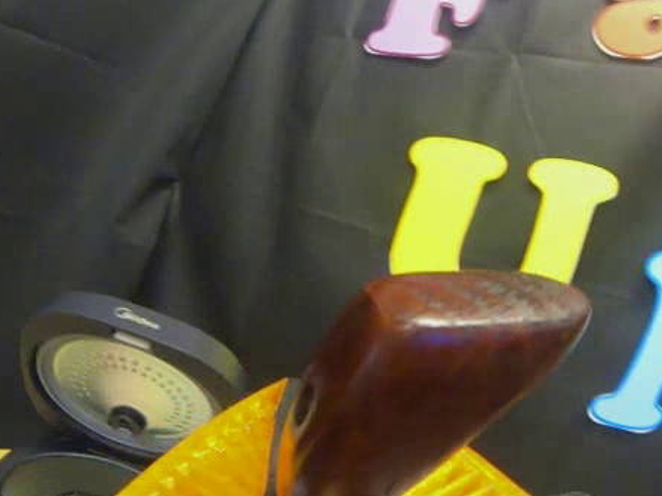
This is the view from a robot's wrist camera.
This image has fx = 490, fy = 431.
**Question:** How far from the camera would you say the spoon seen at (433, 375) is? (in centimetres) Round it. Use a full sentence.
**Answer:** The z-distance from the camera to the spoon seen at (433, 375) is 6 centimetres.

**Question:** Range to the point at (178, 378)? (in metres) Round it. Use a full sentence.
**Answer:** The distance between the lens and the point at (178, 378) is 0.38 metres.

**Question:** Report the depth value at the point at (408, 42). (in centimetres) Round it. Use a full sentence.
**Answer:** In this image, the depth of the point at (408, 42) is roughly 84 centimetres.

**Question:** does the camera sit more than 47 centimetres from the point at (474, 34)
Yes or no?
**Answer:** Yes.

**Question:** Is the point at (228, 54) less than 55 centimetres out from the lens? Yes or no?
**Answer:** No.

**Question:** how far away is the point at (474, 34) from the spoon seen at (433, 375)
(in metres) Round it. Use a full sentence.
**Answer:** The straight-line distance between the spoon seen at (433, 375) and the point at (474, 34) is 0.89 metres.

